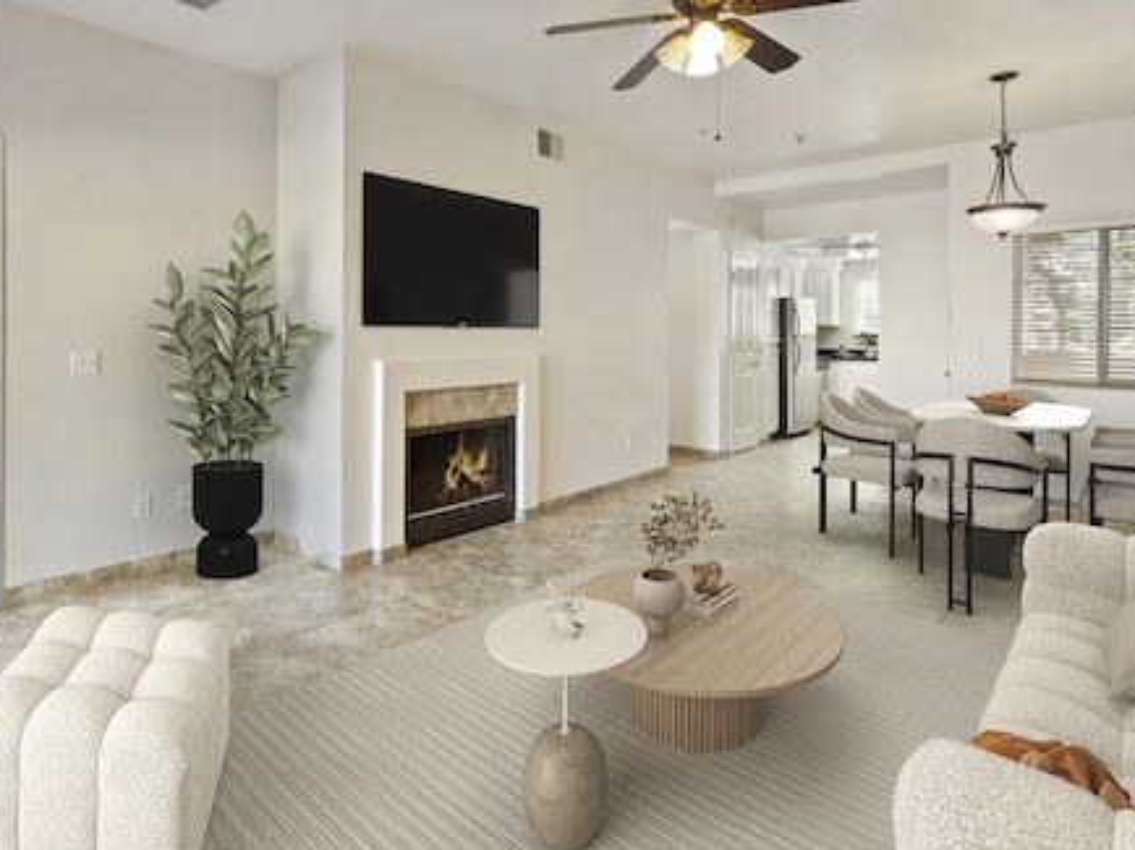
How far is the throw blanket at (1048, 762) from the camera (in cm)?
139.6
